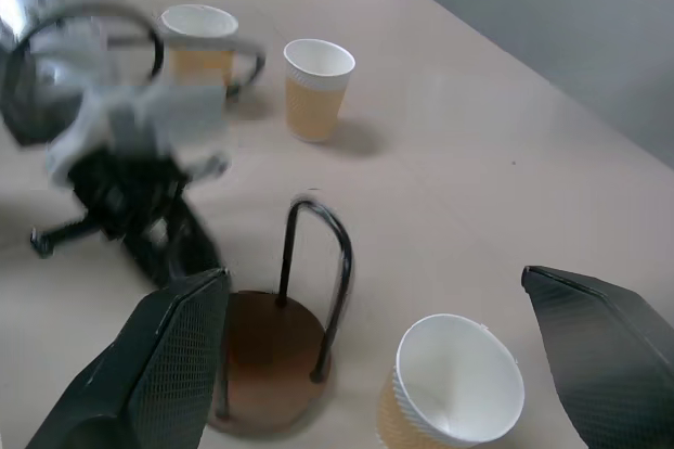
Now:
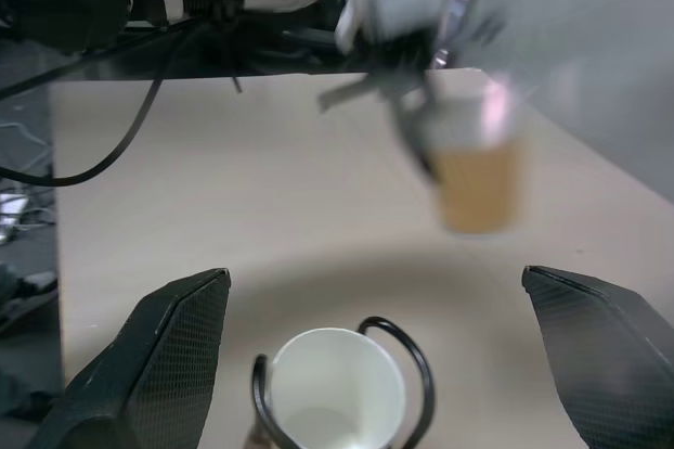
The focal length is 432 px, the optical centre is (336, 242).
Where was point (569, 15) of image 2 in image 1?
out of view
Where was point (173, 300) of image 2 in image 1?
on the gripper
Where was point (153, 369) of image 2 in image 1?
on the gripper
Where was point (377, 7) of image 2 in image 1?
out of view
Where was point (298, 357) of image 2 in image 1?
moved
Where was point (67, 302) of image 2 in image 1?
out of view
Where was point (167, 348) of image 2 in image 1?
on the gripper
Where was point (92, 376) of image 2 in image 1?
on the gripper
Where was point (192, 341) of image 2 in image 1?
on the gripper
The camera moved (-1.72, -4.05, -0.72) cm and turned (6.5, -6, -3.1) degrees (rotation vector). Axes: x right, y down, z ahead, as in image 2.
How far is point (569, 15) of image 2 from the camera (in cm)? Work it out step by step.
In image 1: out of view, so can't triangulate
Depth by eye ≈ 86.5 cm
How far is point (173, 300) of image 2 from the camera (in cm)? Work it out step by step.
In image 1: it moves with the camera, so can't triangulate
Depth by eye ≈ 7.6 cm
